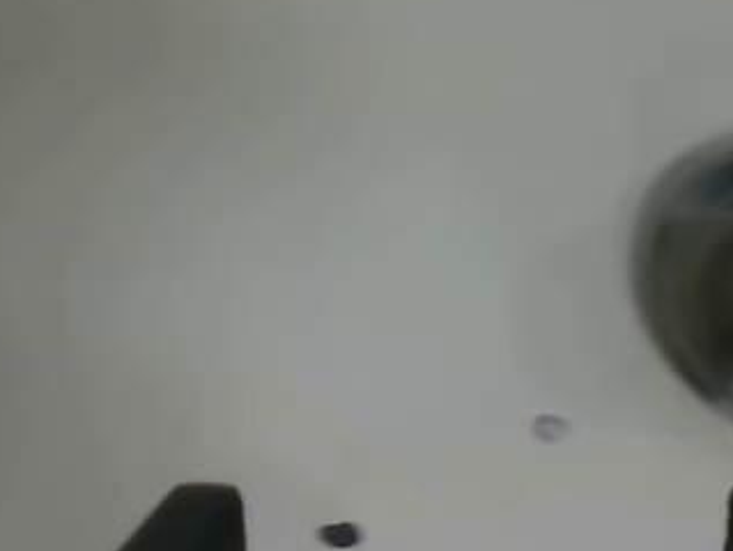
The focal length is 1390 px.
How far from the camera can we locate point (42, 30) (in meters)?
0.452

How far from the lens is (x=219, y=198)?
44.6 cm

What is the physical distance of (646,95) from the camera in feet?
1.571

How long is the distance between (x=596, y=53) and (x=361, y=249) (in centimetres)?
11.2

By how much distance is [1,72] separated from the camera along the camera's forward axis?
1.467 feet

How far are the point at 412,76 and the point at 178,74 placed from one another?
78mm

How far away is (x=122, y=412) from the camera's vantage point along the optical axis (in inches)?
16.71

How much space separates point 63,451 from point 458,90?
0.564 ft

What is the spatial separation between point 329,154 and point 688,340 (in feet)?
0.436

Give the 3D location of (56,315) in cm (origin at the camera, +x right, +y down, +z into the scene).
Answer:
(-9.3, 1.2, 42.9)

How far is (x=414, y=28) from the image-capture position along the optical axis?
1.550 feet

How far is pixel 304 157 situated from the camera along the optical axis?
45.4 cm

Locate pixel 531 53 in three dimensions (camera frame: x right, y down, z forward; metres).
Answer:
(0.057, -0.077, 0.477)

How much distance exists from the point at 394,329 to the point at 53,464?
109 mm

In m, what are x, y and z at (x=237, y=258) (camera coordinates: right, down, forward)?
(-0.040, -0.006, 0.442)

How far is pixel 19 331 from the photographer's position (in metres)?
0.427

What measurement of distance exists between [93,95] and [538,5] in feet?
0.510

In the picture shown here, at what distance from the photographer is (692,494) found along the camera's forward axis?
1.451 feet
